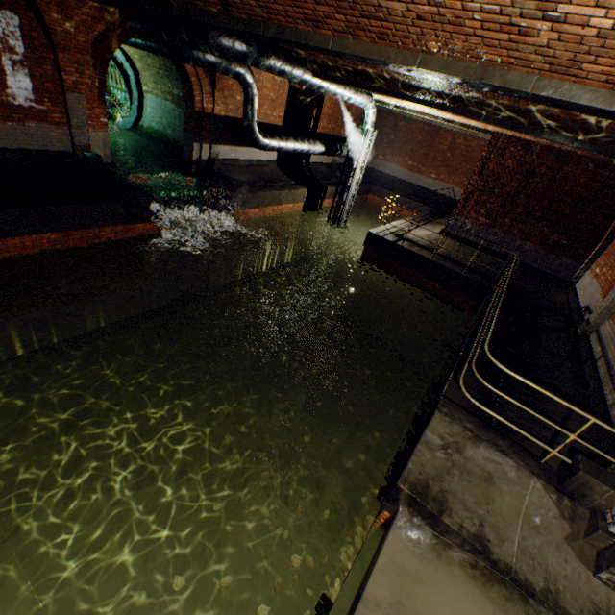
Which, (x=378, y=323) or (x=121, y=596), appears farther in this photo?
(x=378, y=323)

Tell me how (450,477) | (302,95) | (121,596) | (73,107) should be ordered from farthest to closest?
(302,95)
(73,107)
(121,596)
(450,477)

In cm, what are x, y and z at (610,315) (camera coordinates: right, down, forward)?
(706, 19, 716)

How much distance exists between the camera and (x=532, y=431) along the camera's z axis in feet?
16.8

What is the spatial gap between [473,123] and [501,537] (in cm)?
1266

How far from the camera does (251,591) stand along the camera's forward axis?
637cm

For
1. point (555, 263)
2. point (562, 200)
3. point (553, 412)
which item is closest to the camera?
point (553, 412)

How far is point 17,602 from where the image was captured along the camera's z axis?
5.73 metres

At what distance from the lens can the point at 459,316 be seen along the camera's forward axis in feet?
38.5

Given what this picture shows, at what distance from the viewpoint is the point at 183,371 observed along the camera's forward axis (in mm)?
10977

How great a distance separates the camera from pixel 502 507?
13.3ft

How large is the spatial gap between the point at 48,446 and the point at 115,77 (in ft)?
53.6

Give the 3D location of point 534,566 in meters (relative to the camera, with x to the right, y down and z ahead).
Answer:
(2.66, 3.04, 3.61)

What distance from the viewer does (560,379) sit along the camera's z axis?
6.40 m

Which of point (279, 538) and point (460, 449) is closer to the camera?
point (460, 449)

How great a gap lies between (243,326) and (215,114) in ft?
28.2

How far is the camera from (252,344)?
13.1 metres

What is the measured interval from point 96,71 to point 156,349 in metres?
8.57

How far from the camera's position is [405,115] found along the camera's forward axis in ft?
55.9

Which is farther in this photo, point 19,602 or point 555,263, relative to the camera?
point 555,263

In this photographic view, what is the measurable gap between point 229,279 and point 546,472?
1301 centimetres

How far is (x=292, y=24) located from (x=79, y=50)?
751 centimetres

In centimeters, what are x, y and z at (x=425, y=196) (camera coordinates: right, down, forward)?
(834, -786, 2178)
